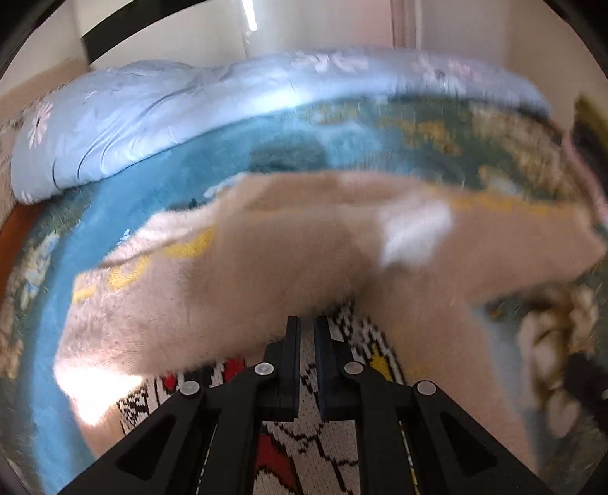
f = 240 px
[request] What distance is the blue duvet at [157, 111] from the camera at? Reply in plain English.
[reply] The blue duvet at [157, 111] is at a depth of 39.7 centimeters.
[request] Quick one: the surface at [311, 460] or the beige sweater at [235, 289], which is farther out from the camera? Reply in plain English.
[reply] Between the surface at [311, 460] and the beige sweater at [235, 289], the one that lies farther from the camera is the beige sweater at [235, 289].
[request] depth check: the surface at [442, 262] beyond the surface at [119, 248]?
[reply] no
